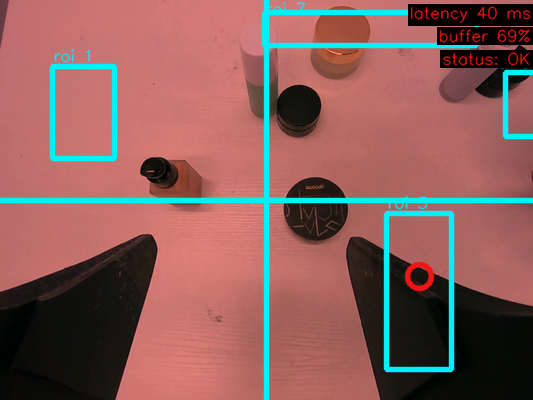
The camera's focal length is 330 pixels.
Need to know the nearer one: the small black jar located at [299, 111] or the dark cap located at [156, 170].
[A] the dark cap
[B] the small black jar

[A]

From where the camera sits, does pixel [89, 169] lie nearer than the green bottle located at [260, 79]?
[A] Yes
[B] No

[B]

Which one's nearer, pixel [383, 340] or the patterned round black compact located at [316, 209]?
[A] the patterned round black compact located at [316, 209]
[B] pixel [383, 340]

[B]

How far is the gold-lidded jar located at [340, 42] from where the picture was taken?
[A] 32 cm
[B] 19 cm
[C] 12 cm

[A]

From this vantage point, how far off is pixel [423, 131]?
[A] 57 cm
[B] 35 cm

[B]

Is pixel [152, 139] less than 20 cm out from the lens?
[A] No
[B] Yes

[A]

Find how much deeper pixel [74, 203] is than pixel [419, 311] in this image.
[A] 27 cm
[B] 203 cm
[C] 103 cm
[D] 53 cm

[A]

